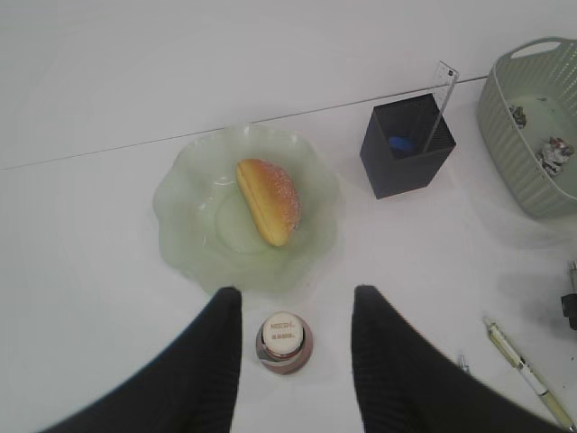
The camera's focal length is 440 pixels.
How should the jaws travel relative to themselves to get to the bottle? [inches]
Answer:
0.3 inches left, 6.1 inches down, 7.3 inches forward
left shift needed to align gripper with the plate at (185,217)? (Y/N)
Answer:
Y
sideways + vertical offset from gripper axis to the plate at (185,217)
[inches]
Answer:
5.1 inches left, 5.3 inches down
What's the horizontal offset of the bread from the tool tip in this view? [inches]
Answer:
1.2 inches left
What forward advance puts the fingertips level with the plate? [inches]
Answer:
15.2 inches
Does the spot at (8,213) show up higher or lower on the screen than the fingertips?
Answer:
higher
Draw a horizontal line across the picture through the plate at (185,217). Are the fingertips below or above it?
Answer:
below
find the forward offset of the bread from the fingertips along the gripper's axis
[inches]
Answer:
14.6 inches
